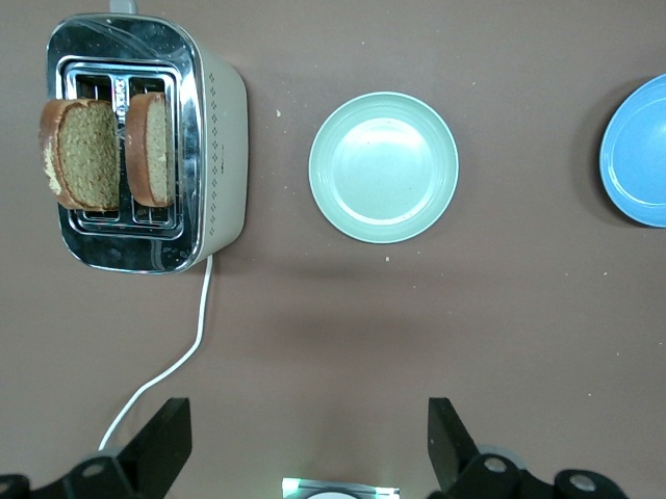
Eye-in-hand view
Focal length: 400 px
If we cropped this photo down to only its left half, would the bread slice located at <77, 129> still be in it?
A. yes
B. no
A. yes
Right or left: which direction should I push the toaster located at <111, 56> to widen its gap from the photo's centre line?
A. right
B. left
B. left
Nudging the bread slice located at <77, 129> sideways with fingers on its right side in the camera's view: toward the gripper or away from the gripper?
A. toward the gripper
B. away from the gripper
B. away from the gripper
